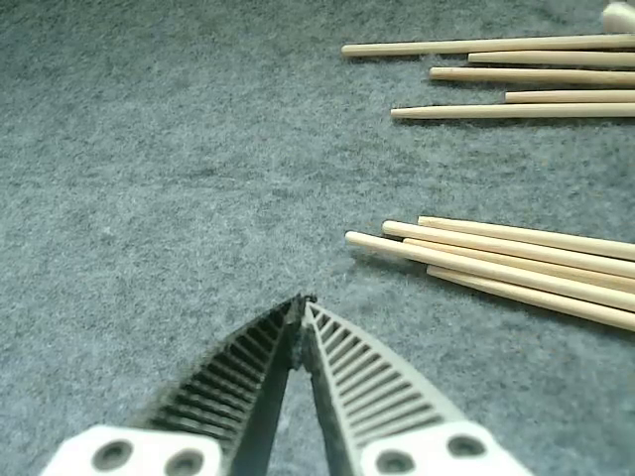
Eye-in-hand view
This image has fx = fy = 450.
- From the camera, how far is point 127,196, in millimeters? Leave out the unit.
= 231
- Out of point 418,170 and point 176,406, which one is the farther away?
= point 418,170
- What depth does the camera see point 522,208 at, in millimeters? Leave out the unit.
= 176
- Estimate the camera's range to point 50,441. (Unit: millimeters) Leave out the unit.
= 182
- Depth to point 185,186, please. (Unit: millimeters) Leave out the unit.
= 224
